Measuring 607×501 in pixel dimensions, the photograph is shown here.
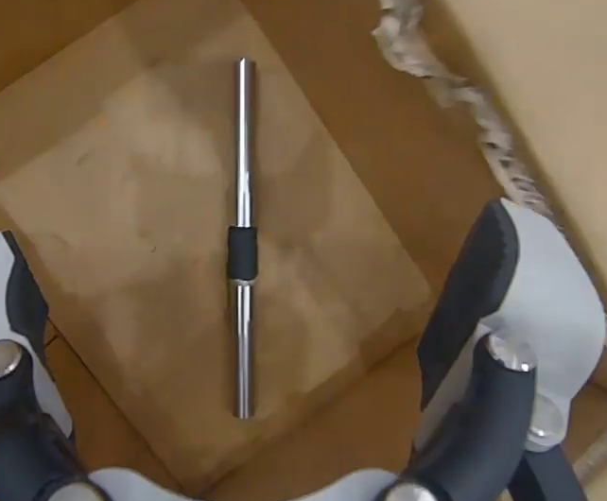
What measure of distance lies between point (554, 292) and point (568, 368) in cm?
1.3

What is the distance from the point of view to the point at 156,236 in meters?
0.291

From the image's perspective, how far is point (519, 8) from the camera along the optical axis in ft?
0.502

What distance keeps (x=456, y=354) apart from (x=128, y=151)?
0.247 metres

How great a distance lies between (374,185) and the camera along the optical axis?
298 millimetres

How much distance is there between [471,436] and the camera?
7.2cm

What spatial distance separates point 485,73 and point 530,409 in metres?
0.121

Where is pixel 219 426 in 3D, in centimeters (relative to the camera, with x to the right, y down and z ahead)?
(-5.7, 11.6, 31.8)

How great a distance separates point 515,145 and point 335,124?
13.9cm

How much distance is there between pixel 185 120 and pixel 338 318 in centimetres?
16.7

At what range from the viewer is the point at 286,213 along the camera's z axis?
0.306m

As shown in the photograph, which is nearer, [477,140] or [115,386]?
[477,140]

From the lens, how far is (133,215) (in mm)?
286

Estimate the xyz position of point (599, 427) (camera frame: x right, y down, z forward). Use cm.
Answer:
(11.6, 6.9, 19.6)

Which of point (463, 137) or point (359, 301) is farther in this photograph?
point (359, 301)

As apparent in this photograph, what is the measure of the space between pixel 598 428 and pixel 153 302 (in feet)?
0.781

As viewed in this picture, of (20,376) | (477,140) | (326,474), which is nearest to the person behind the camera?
(20,376)

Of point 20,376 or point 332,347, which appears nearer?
point 20,376

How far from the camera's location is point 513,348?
0.079 meters

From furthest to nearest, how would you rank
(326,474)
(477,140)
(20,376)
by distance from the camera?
(326,474) > (477,140) > (20,376)

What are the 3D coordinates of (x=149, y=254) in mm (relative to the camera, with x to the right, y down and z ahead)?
(-100, 4, 292)

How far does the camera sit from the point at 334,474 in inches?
10.18

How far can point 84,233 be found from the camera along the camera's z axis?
0.281 metres
